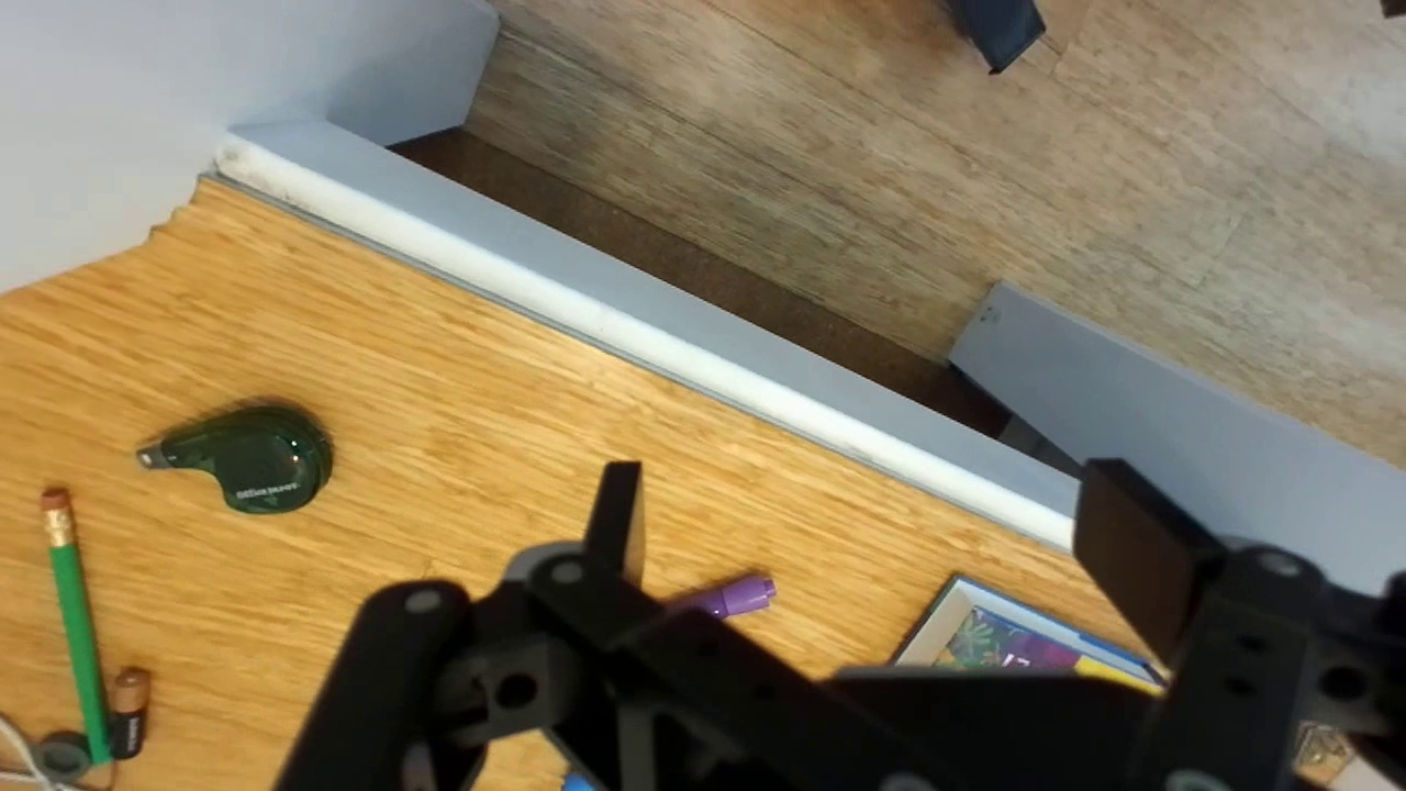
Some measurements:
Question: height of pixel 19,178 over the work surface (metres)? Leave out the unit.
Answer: 0.102

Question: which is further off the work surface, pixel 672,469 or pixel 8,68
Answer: pixel 8,68

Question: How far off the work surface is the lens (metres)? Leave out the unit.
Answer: 0.367

